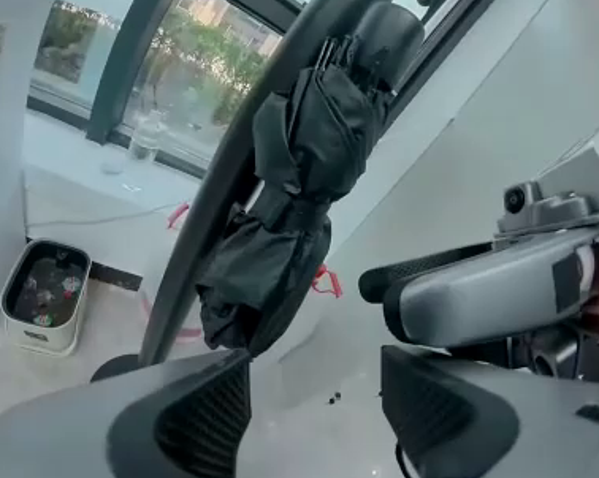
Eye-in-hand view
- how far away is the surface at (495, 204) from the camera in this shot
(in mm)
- 467 mm.
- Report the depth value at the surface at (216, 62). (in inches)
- 26.0 in.
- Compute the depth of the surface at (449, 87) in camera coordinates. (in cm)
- 64.4 cm.
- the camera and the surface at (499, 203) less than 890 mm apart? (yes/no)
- Yes.
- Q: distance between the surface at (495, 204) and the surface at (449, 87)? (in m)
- 0.476 m.
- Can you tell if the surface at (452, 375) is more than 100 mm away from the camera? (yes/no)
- No.
